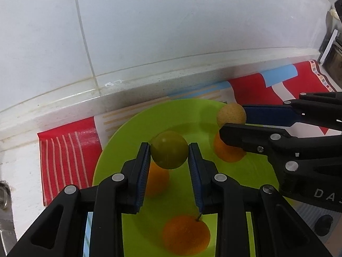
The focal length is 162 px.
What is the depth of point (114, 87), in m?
0.184
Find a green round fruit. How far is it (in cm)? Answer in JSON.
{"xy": [169, 149], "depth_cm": 10.7}
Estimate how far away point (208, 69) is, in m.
0.219
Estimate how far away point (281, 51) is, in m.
0.278
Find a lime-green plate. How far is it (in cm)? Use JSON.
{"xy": [129, 138], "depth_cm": 16.8}
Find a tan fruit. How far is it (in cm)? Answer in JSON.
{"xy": [230, 115], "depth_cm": 12.9}
